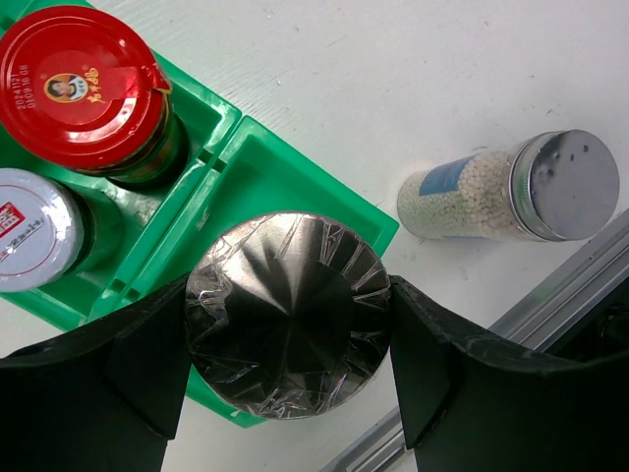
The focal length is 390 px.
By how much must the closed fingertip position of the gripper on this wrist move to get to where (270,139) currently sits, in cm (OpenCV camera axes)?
(-1.6, -7.7, 8.2)

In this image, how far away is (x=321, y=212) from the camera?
0.302 meters

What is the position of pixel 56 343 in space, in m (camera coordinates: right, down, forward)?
(-0.053, 0.022, 0.080)

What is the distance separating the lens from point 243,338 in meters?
0.121

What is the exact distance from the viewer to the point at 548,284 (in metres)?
0.372

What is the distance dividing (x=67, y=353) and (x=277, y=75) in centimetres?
28.5

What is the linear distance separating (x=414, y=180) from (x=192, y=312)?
9.57 inches

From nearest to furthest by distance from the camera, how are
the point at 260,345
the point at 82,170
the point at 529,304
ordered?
the point at 260,345 < the point at 82,170 < the point at 529,304

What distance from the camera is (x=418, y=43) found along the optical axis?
0.335 metres

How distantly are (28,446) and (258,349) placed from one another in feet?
0.219

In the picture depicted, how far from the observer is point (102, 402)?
77 mm

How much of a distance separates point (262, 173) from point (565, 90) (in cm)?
30.5

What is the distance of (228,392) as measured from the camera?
0.405ft

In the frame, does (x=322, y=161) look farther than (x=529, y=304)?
No

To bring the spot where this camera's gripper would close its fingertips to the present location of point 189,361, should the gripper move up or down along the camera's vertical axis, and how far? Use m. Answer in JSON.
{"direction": "down", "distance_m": 0.025}

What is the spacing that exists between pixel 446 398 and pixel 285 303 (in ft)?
0.179

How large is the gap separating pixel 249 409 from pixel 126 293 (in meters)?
0.127

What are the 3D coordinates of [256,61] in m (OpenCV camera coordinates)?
(-0.041, -0.142, 0.307)

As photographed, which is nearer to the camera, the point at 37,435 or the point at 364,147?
the point at 37,435

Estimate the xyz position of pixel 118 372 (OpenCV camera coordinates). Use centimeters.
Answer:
(-4.1, 2.9, 8.3)

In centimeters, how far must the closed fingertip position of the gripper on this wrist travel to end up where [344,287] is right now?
3.1

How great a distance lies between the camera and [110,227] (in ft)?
0.827

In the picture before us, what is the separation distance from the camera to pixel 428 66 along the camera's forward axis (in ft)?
1.106

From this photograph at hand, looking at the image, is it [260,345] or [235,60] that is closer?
[260,345]

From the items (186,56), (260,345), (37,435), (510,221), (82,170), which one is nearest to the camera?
(37,435)

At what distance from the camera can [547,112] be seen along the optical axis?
1.192ft

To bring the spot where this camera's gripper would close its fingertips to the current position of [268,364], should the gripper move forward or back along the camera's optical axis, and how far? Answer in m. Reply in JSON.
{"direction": "back", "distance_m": 0.028}
